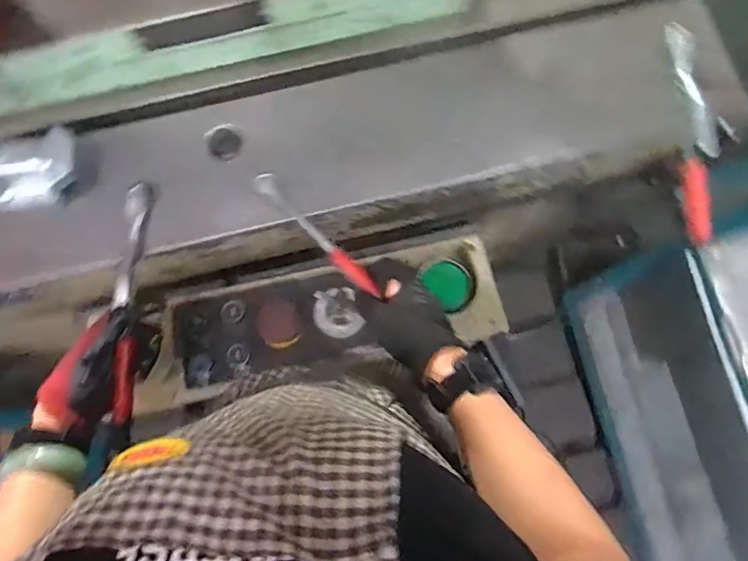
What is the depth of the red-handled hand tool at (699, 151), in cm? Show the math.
Edge pixels: (684, 27), (705, 245)
Physical size parallel to the image plane ~ 25.1 cm
Apparent size = sqrt((705 - 684)**2 + (245 - 27)**2) = 219 px
Focal length ~ 500 px
Depth = focal length * physical size / apparent size = 500 * 25.1 / 219 = 57.3 cm
